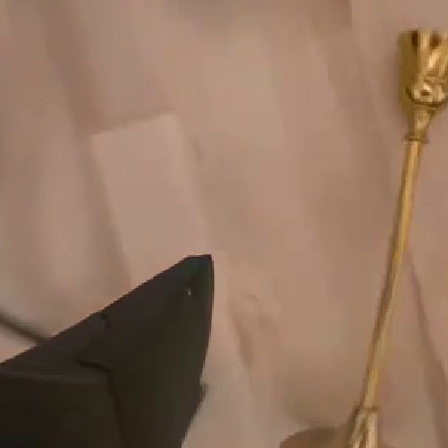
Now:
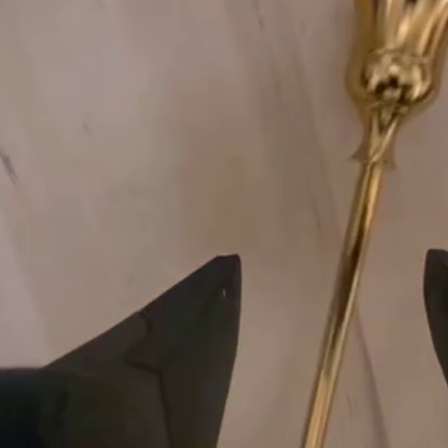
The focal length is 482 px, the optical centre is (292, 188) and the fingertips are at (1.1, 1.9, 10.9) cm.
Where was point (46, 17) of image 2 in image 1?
[220, 66]
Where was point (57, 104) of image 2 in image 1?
[226, 114]
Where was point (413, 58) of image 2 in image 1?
[436, 80]
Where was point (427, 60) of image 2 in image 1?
[444, 81]
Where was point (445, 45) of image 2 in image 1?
out of view
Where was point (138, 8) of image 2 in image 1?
[273, 61]
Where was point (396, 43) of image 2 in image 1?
[427, 72]
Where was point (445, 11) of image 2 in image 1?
out of view
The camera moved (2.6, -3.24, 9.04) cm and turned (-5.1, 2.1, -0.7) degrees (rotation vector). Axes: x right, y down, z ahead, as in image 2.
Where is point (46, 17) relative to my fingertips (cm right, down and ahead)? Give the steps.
Same point in image 1: (220, 66)
Lens distortion: small
With the camera's turn undone = (220, 66) rotated by (5.1, -2.1, 0.7) degrees = (201, 17)
Shift in x = 201 - 46 = 155 px
Pixels from centre = 201 - 292 = -91 px
Depth = (focal length * move right - pixels from centre * move ahead) / shift = (482 * 2.6 - (-91) * 9.04) / 155 = (1253.2 - (-822.64)) / 155 = 2075.84 / 155 = 13.4 cm
Right of the camera = (x - centre x) * depth / focal length = (46 - 292) * 13.4 / 482 = -6.8 cm
Down from the camera = (y - centre y) * depth / focal length = (17 - 188) * 13.4 / 482 = -4.8 cm
Offset = (right, down, depth) - fingertips = (-6.8, -4.8, 13.4) - (1.1, 1.9, 10.9) = (-7.9, -6.7, 2.5) cm
Is that point where the fingertips would close? no
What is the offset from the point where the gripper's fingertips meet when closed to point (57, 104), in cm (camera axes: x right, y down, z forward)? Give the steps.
Same point in image 1: (226, 114)
Lens distortion: small
With the camera's turn undone = (226, 114) rotated by (5.1, -2.1, 0.7) degrees = (208, 68)
Shift in x = 208 - 57 = 151 px
Pixels from centre = 208 - 292 = -84 px
Depth = (focal length * move right - pixels from centre * move ahead) / shift = (482 * 2.6 - (-84) * 9.04) / 151 = (1253.2 - (-759.36)) / 151 = 2012.56 / 151 = 13.3 cm
Right of the camera = (x - centre x) * depth / focal length = (57 - 292) * 13.3 / 482 = -6.5 cm
Down from the camera = (y - centre y) * depth / focal length = (104 - 188) * 13.3 / 482 = -2.3 cm
Offset = (right, down, depth) - fingertips = (-6.5, -2.3, 13.3) - (1.1, 1.9, 10.9) = (-7.6, -4.2, 2.4) cm
Is that point where the fingertips would close? no
